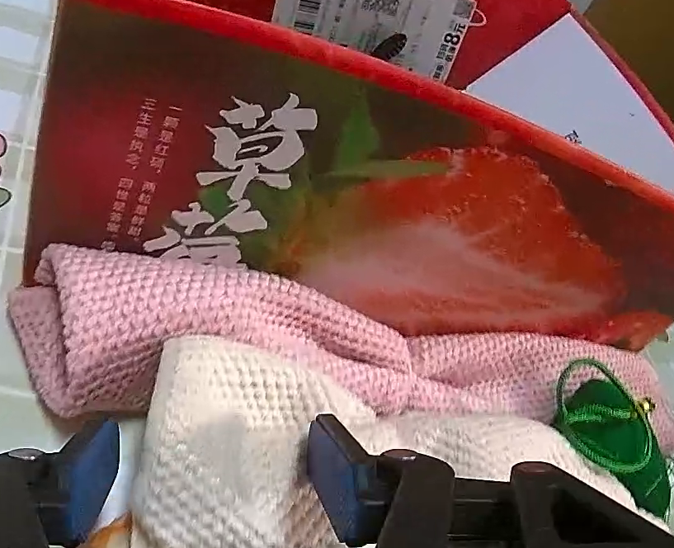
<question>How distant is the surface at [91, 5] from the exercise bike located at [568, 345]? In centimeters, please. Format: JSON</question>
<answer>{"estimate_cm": null}</answer>
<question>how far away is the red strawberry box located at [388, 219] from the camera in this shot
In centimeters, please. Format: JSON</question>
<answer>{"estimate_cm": 19.9}</answer>
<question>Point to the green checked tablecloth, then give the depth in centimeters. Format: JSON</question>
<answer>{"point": null, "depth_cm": null}</answer>
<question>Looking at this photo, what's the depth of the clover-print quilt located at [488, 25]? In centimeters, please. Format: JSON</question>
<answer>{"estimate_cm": null}</answer>
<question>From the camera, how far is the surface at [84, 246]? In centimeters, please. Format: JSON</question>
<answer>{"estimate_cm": 19.0}</answer>
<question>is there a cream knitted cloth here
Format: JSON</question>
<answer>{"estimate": true}</answer>
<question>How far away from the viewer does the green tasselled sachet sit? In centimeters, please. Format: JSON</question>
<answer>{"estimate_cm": 23.4}</answer>
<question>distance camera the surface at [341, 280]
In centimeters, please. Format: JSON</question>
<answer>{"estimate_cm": 21.9}</answer>
